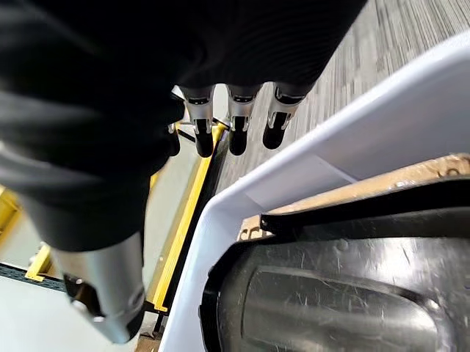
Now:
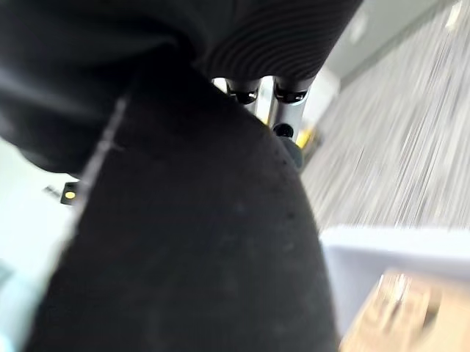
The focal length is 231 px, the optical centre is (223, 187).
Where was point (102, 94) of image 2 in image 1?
moved
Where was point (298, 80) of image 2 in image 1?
on the gripper
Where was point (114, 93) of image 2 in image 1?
moved
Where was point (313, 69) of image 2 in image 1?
on the gripper
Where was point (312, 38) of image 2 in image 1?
on the gripper
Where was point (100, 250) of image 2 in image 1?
on the gripper
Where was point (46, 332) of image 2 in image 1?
on the gripper
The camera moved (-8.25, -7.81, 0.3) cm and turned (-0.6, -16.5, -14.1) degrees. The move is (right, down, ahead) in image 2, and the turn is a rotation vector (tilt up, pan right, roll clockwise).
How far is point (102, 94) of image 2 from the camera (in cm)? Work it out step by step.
Match in image 1: it moved, so can't triangulate
Estimated depth: about 5.3 cm
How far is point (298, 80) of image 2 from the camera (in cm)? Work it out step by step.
Match in image 1: it moves with the camera, so can't triangulate
Estimated depth: about 9.0 cm
